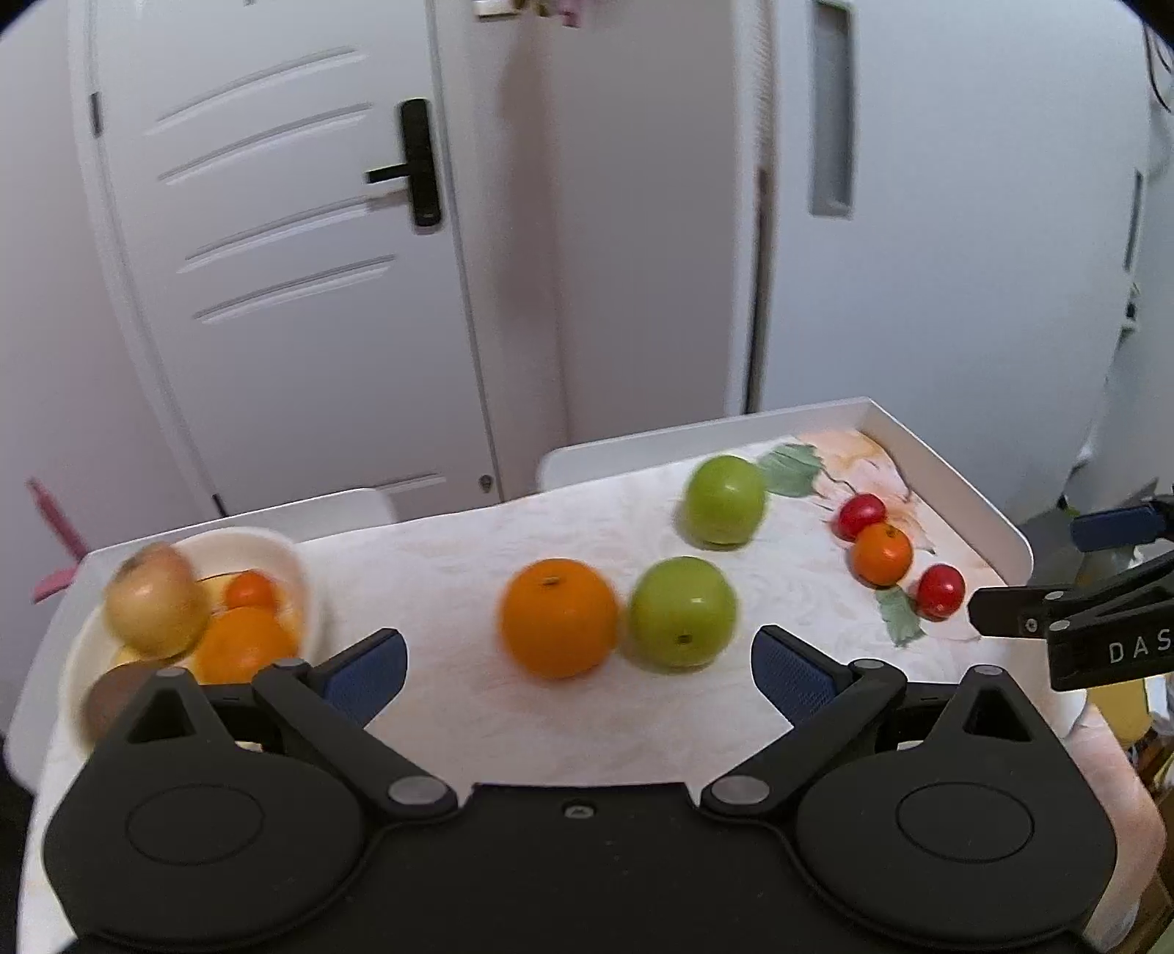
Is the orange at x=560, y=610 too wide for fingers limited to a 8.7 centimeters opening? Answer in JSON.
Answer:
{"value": false}
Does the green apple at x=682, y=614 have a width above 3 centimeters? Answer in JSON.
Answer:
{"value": true}
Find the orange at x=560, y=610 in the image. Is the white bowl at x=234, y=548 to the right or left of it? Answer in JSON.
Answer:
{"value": "left"}
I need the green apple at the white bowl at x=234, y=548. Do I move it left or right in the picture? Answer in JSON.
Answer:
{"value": "left"}
